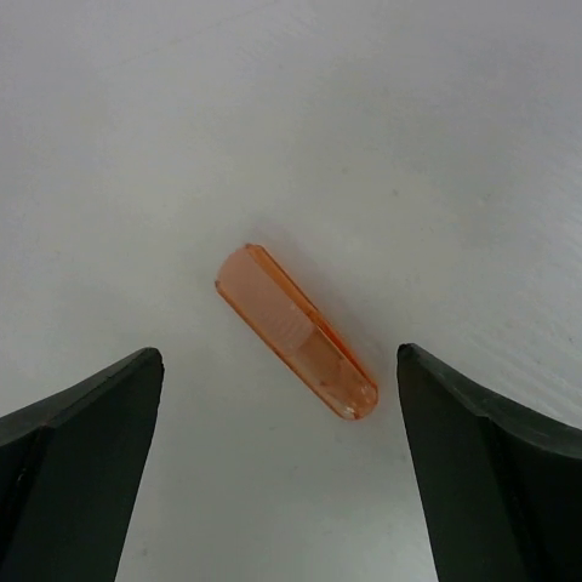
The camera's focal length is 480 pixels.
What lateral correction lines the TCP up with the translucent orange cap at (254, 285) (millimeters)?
12 millimeters left
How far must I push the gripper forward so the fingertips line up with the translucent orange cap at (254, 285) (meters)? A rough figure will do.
~0.05 meters
